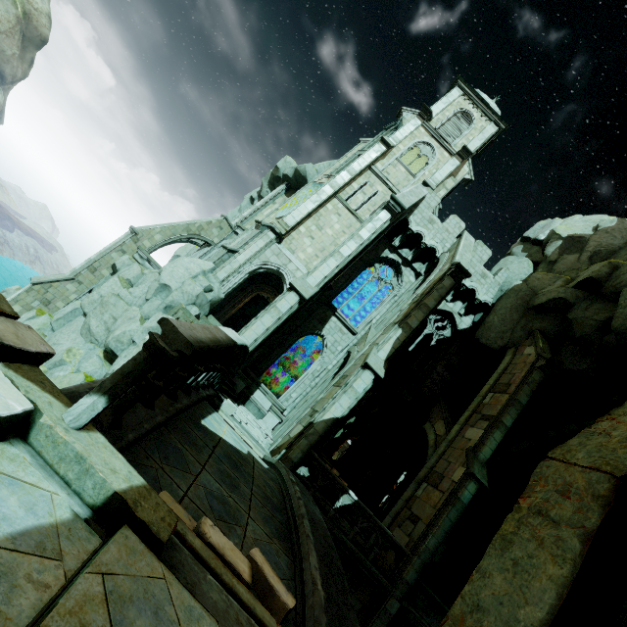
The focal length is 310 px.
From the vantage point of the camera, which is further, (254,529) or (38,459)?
(254,529)

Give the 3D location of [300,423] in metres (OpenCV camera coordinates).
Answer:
(-0.54, 4.51, 12.82)

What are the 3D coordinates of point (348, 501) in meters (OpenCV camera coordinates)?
(1.26, 6.78, 11.33)

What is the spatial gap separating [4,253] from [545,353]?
71556 millimetres

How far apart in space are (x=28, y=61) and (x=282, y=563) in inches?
2795

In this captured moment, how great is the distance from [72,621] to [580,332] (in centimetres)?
1933

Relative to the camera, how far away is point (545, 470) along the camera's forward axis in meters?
3.36

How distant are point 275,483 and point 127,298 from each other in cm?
1377

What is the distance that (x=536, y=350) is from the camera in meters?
15.1

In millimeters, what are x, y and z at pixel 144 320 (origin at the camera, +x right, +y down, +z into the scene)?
(-8305, 361, 15406)

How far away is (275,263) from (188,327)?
51.5 ft

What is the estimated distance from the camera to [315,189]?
20406mm

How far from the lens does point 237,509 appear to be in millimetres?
4219

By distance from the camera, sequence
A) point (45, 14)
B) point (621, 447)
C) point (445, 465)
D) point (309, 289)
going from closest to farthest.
1. point (621, 447)
2. point (309, 289)
3. point (445, 465)
4. point (45, 14)

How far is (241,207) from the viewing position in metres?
30.9

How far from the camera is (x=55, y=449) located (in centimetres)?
209

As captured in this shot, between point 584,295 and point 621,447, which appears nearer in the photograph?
point 621,447

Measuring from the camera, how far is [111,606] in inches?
58.6

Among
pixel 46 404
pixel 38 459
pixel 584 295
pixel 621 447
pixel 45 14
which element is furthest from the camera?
pixel 45 14

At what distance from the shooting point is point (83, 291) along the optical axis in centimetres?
2070

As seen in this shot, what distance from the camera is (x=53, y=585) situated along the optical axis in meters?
1.42

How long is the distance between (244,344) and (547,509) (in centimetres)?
435
